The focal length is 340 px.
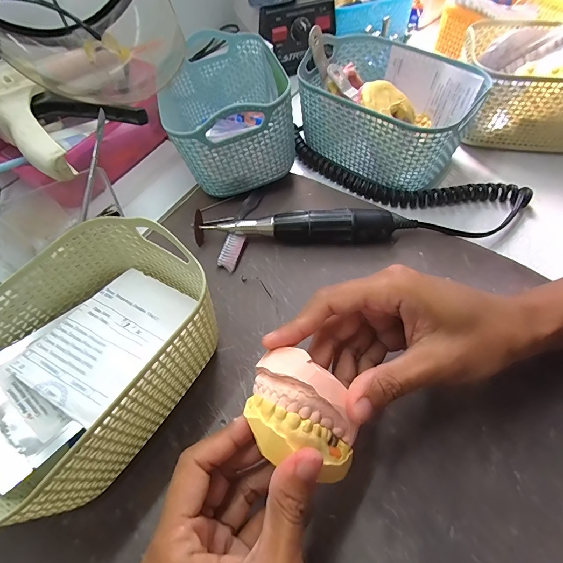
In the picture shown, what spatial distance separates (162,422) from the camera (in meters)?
0.231

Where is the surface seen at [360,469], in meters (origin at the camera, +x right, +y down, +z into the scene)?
(0.051, 0.122, 0.222)

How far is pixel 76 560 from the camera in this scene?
202 mm

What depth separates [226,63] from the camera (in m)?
0.391

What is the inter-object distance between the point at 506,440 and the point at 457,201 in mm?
220

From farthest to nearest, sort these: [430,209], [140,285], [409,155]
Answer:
[430,209]
[409,155]
[140,285]

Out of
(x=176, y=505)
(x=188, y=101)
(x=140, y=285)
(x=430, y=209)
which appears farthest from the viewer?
(x=188, y=101)

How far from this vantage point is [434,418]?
23.4 cm

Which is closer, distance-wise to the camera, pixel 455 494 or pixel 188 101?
pixel 455 494

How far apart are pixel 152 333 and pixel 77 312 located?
56mm

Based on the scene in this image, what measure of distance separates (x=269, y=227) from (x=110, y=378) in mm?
174

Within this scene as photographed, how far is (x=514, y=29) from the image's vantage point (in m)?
0.367

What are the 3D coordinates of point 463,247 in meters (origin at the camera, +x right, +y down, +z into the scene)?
(0.163, -0.031, 0.305)

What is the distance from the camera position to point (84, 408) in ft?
0.655

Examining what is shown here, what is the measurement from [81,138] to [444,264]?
1.190ft

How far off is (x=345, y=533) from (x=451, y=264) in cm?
22.3

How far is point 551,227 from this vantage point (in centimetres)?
32.9

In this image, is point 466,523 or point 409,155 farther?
point 409,155

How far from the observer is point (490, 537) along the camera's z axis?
0.202m

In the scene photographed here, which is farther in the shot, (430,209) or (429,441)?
(430,209)

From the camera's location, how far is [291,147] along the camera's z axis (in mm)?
328

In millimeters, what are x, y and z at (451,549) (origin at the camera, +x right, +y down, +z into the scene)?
(99, 156, 199)

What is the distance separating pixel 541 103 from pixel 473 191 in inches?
3.96
